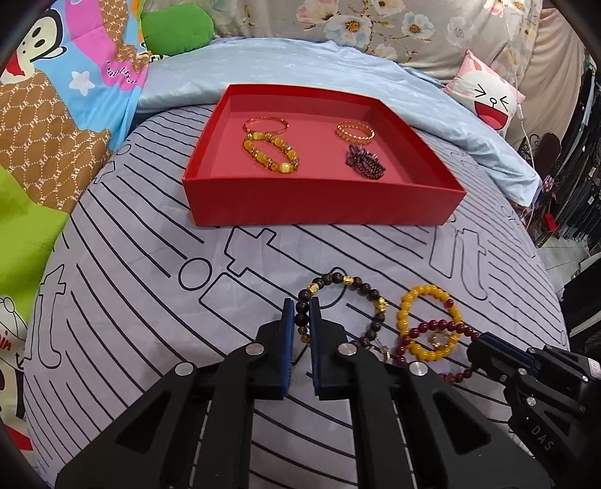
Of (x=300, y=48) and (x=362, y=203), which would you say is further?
(x=300, y=48)

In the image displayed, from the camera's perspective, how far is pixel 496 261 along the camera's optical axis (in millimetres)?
201

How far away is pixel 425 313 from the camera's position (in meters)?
0.157

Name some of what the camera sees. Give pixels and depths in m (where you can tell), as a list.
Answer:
- light blue blanket (301, 64): 0.455 m
- red tray (323, 203): 0.169 m
- dark bead bracelet (363, 288)

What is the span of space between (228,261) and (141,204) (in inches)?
4.42

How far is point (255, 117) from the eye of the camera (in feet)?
0.973

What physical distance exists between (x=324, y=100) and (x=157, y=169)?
0.261m

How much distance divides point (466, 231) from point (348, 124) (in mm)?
230

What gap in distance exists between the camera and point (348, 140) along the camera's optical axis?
0.288 metres

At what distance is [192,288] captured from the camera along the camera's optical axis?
144 millimetres

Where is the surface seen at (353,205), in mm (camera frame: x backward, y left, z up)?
(-173, -40, 30)

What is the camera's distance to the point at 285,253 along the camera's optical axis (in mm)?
172

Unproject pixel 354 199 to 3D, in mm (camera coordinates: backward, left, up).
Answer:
(-167, -40, 34)

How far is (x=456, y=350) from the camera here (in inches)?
5.49

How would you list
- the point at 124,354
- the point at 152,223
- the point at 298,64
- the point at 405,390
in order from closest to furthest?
the point at 405,390 → the point at 124,354 → the point at 152,223 → the point at 298,64

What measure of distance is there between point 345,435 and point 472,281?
180 millimetres

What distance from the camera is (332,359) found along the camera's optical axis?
0.075 metres

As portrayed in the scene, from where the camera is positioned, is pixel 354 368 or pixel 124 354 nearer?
pixel 354 368
